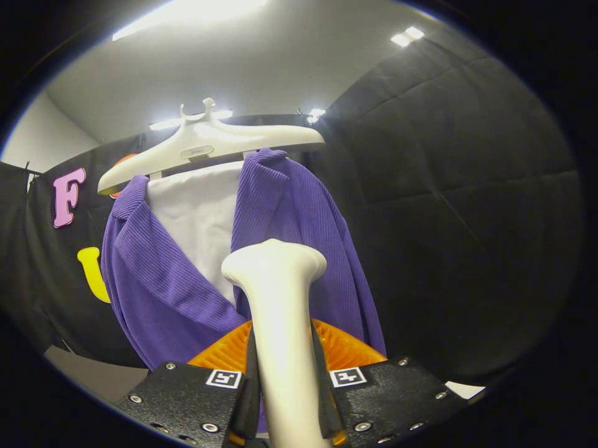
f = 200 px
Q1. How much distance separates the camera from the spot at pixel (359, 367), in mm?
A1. The spot at pixel (359, 367) has a depth from the camera of 63 mm.

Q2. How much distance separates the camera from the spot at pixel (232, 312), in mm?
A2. The spot at pixel (232, 312) has a depth from the camera of 195 mm.

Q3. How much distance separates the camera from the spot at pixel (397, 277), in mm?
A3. The spot at pixel (397, 277) has a depth from the camera of 657 mm.

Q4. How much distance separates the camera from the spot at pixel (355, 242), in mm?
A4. The spot at pixel (355, 242) has a depth from the camera of 891 mm.

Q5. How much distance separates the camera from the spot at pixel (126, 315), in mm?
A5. The spot at pixel (126, 315) has a depth from the camera of 171 mm.

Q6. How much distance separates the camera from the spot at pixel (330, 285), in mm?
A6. The spot at pixel (330, 285) has a depth from the camera of 238 mm.

